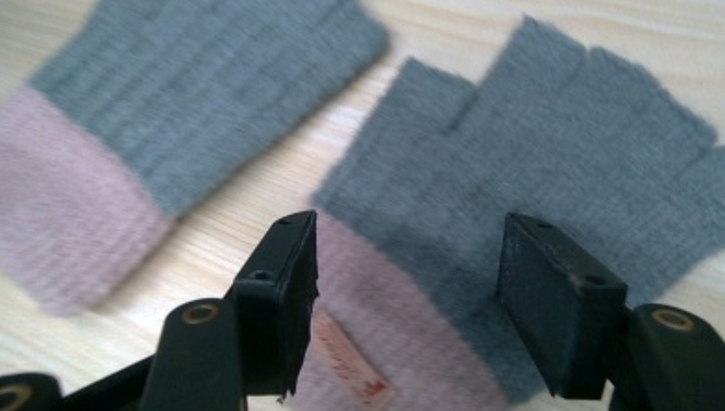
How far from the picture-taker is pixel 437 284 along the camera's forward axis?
10.3 cm

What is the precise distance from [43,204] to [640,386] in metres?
0.174

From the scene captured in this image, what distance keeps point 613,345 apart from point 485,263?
1.45 inches

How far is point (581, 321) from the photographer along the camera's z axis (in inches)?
2.62

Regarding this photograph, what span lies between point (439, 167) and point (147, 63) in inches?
4.66

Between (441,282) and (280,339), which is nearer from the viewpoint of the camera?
(280,339)

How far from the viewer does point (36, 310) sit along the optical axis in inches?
6.00

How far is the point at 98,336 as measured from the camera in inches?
5.73

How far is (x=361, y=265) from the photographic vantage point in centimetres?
11.2

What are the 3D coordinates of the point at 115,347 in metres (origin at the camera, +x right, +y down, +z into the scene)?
(-0.089, 0.051, 0.143)

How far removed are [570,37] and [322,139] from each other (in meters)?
0.093

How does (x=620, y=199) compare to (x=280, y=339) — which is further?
(x=620, y=199)

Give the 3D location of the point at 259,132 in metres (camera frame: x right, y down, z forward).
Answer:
(-0.035, -0.025, 0.139)

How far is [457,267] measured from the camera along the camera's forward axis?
0.333ft

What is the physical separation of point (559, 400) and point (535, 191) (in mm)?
52

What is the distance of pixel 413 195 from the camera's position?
11.1 centimetres

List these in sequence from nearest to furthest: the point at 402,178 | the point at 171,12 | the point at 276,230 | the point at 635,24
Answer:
the point at 276,230 → the point at 402,178 → the point at 635,24 → the point at 171,12

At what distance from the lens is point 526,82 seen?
11.8cm

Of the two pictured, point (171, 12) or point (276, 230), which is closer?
point (276, 230)

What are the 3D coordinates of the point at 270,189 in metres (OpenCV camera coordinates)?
(-0.033, -0.006, 0.146)

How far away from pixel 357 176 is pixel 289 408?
6.9cm

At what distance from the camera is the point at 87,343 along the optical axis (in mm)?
146

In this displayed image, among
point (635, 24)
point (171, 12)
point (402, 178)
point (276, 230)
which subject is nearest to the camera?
point (276, 230)
